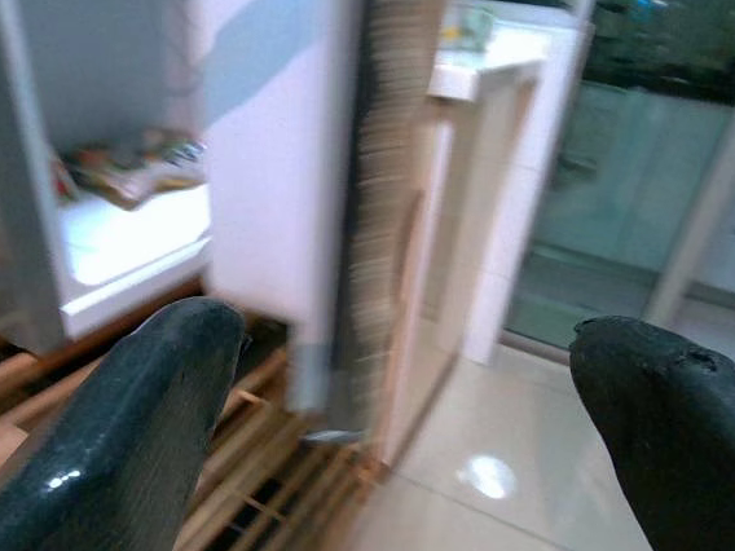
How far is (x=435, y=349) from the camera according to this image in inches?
41.01

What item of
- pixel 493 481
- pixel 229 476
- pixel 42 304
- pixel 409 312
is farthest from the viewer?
pixel 493 481

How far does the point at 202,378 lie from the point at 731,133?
1.376 metres

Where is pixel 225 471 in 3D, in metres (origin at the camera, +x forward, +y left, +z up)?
(0.538, 0.146, -0.202)

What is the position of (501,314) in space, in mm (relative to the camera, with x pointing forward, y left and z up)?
(1308, -334, -99)

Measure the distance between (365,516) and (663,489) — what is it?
96.4 cm

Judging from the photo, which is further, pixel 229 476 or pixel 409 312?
pixel 409 312

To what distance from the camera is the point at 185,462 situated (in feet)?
0.262

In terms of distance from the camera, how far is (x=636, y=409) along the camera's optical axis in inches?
3.16

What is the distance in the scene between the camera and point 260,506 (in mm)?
626

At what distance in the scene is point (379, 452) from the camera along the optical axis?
36.32 inches

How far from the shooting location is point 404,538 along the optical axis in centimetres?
91.9

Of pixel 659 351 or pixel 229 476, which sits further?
pixel 229 476

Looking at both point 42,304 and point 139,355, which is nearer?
point 139,355

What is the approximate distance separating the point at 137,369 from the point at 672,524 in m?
0.077

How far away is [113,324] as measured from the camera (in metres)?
0.343

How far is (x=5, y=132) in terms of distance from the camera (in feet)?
0.866

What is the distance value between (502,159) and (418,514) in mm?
717

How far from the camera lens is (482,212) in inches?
41.75

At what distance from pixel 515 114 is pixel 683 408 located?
3.556 feet

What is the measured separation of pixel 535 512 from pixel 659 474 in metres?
1.047

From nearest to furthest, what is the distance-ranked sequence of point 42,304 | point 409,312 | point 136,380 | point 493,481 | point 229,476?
point 136,380 < point 42,304 < point 229,476 < point 409,312 < point 493,481

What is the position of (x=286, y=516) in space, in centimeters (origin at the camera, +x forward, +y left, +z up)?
(69.8, 10.8, -32.3)
